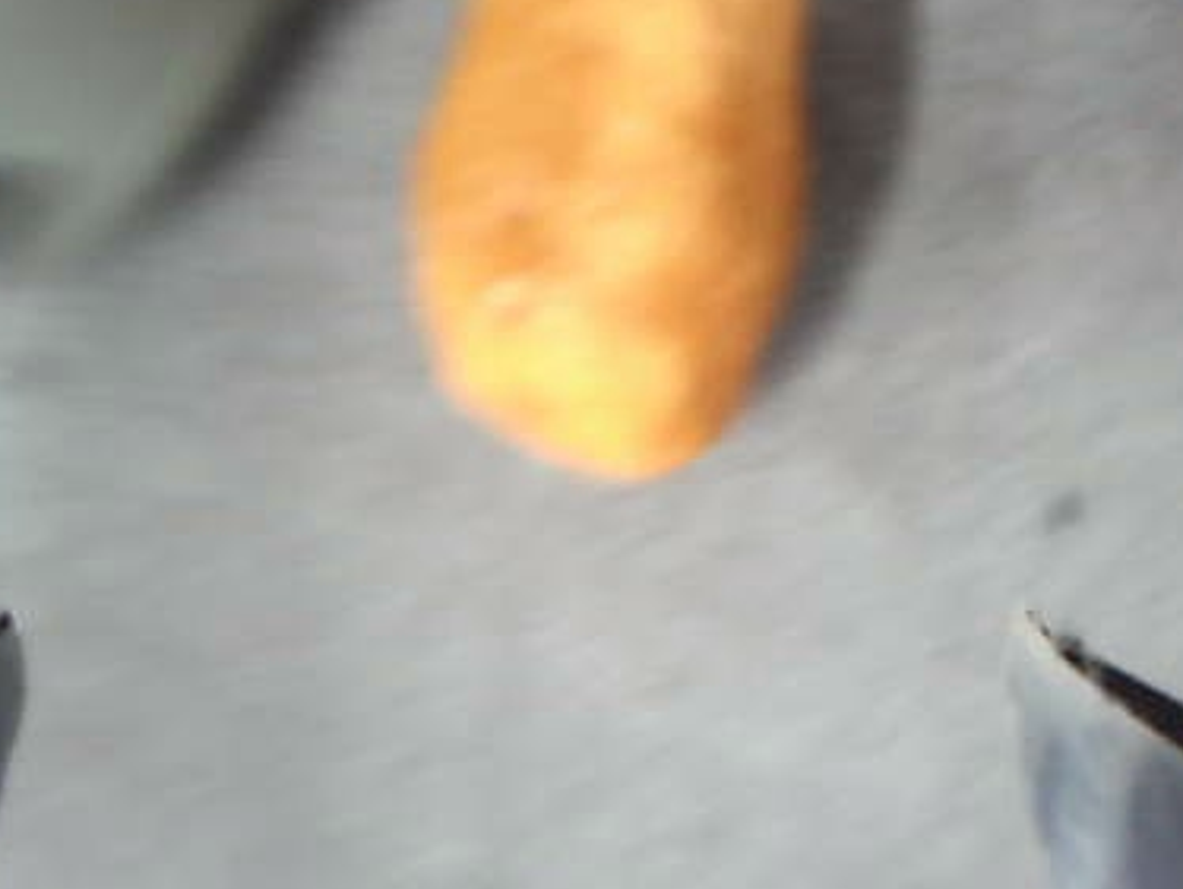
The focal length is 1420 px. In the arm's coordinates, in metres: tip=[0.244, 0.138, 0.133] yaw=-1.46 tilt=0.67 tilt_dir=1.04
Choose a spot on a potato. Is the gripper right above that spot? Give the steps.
Potato: pixel (615, 172)
Spot straight below the gripper: (542, 653)
Gap right in the picture ≈ -0.033 m (measured parallel to the ground, though from here the point appears right of the landing spot)
Gap up in the picture ≈ 0.058 m
Picture right, in the arm's axes = (cos(yaw), sin(yaw)) = (cos(-1.46), sin(-1.46)) = (0.111, -0.994)
Picture up, in the arm's axes = (-sin(yaw), cos(yaw)) = (0.994, 0.111)
Move = gap right × picture right + gap up × picture up = -0.033 × (0.111, -0.994) + 0.058 × (0.994, 0.111) = (0.054, 0.039) m
Goal = tip + move = (0.244, 0.138) + (0.054, 0.039) = (0.298, 0.177) m
Distance to move = √(0.054² + 0.039²) = 0.067 m
Lined up (within 0.02 m)? 0.067 ≥ 0.02, so no
